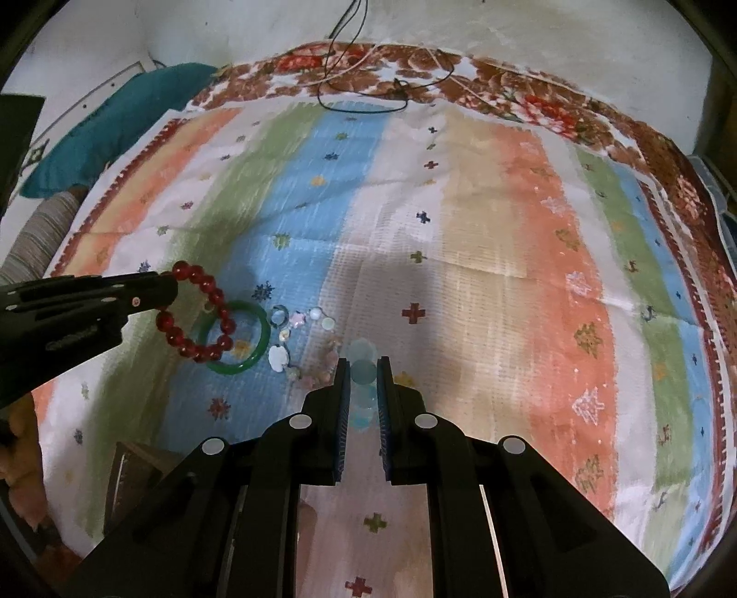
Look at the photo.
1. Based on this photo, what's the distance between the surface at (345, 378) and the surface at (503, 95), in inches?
The distance separating the surface at (345, 378) and the surface at (503, 95) is roughly 28.2 inches.
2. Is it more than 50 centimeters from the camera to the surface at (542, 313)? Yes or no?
No.
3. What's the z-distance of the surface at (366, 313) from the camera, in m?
The surface at (366, 313) has a depth from the camera of 0.240 meters.
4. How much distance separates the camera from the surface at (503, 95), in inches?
The camera is separated from the surface at (503, 95) by 19.0 inches.
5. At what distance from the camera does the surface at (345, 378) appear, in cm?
Along the camera's viewing axis, the surface at (345, 378) is 10.9 centimeters out.
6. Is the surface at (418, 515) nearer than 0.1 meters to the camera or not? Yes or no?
No.
